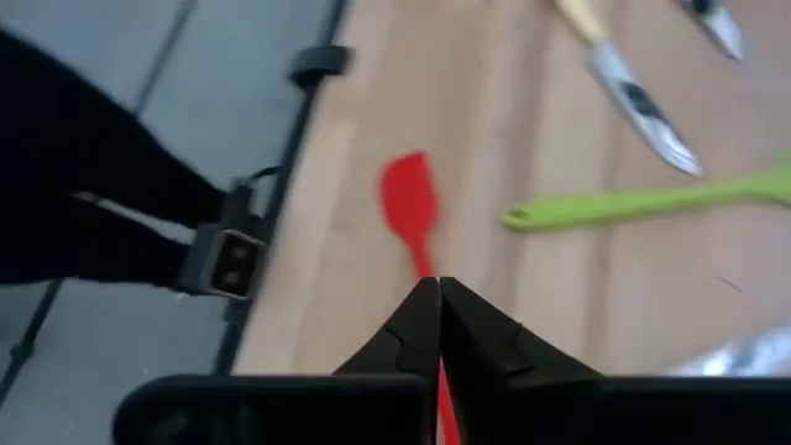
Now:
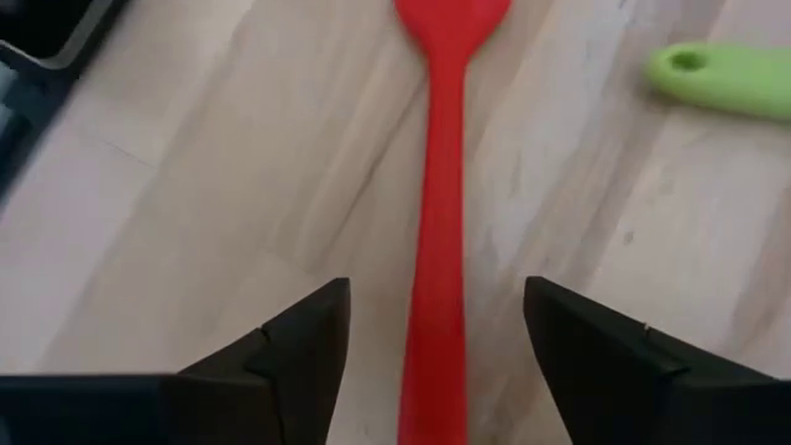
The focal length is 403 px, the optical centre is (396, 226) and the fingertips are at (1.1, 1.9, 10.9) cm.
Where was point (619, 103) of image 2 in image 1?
[500, 236]
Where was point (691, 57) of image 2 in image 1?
[519, 212]
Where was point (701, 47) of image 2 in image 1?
[520, 208]
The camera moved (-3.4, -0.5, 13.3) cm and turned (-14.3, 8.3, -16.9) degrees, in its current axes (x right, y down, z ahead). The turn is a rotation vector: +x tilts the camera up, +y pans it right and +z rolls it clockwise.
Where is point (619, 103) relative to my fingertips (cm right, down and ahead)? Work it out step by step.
Same point in image 1: (500, 236)
Lens distortion: small
Without the rotation = (500, 236) rotated by (14.3, -8.3, 16.9) degrees = (449, 158)
Disparity in x = 449 - 619 = -170 px
Pixels from centre = 449 - 396 = 53 px
Depth = (focal length · move right - pixels from centre · move ahead) / disparity = (403 · (-3.4) - 53 · 13.3) / (-170) = (-1370.2 - 704.9) / (-170) = -2075.1 / (-170) = 12.2 cm
Right of the camera = (x - centre x) · depth / focal length = (619 - 396) · 12.2 / 403 = 6.8 cm
Down from the camera = (y - centre y) · depth / focal length = (103 - 226) · 12.2 / 403 = -3.7 cm
From the fingertips = (right, down, depth) - fingertips = (6.8, -3.7, 12.2) - (1.1, 1.9, 10.9) = (5.7, -5.6, 1.3) cm
If I closed now, would that point be between the fingertips? no
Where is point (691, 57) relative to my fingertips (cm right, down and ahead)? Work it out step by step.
Same point in image 1: (519, 212)
Lens distortion: small
Without the rotation = (519, 212) rotated by (14.3, -8.3, 16.9) degrees = (474, 140)
Disparity in x = 474 - 691 = -217 px
Pixels from centre = 474 - 396 = 78 px
Depth = (focal length · move right - pixels from centre · move ahead) / disparity = (403 · (-3.4) - 78 · 13.3) / (-217) = (-1370.2 - 1037.4) / (-217) = -2407.6 / (-217) = 11.1 cm
Right of the camera = (x - centre x) · depth / focal length = (691 - 396) · 11.1 / 403 = 8.1 cm
Down from the camera = (y - centre y) · depth / focal length = (57 - 226) · 11.1 / 403 = -4.7 cm
From the fingertips = (right, down, depth) - fingertips = (8.1, -4.7, 11.1) - (1.1, 1.9, 10.9) = (7.0, -6.6, 0.2) cm
If I closed now, would that point be between the fingertips? no
